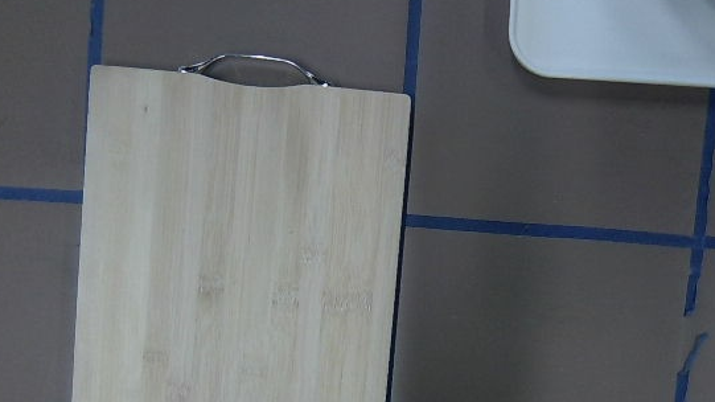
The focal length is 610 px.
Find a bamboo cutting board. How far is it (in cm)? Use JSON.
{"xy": [241, 216], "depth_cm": 47.2}
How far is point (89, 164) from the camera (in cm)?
46.8
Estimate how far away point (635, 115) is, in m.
0.48
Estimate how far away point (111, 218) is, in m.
0.47
